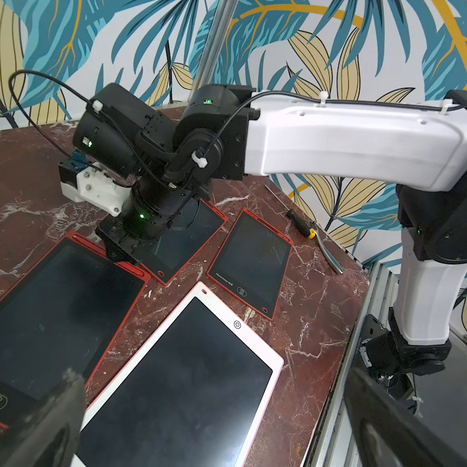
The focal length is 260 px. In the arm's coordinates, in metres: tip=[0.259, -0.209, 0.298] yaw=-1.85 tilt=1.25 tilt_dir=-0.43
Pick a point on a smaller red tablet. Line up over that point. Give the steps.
Smaller red tablet: pixel (250, 265)
Going straight down, the gripper lands at: (110, 453)
Offset right in the picture ≈ 0.197 m
Offset up in the picture ≈ 0.288 m
Picture right, in the arm's axes = (cos(yaw), sin(yaw)) = (cos(-1.85), sin(-1.85)) = (-0.276, -0.961)
Picture up, in the arm's axes = (-sin(yaw), cos(yaw)) = (0.961, -0.276)
Move = offset right × picture right + offset up × picture up = 0.197 × (-0.276, -0.961) + 0.288 × (0.961, -0.276) = (0.222, -0.269) m
New position = tip + move = (0.259, -0.209) + (0.222, -0.269) = (0.481, -0.478) m
Length of the move = √(0.222² + (-0.269)²) = 0.349 m
Lined up already (within 0.02 m)? 0.349 ≥ 0.02, so no
